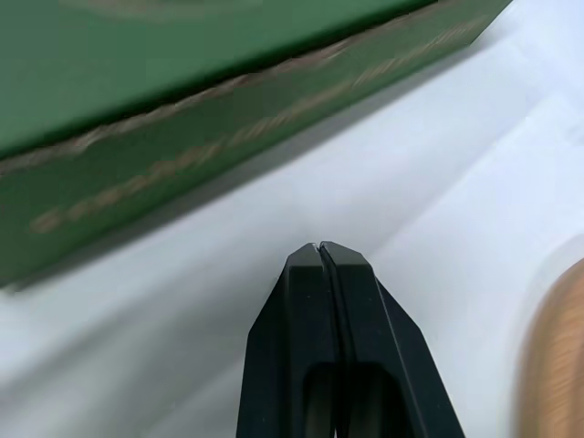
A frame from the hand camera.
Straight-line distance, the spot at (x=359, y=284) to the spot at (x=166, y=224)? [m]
0.064m

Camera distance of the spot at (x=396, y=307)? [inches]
2.7in

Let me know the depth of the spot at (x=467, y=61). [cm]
17.1cm

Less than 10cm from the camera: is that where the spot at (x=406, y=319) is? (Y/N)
Y

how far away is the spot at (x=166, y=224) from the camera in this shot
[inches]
4.2in

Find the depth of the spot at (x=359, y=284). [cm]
7.0cm

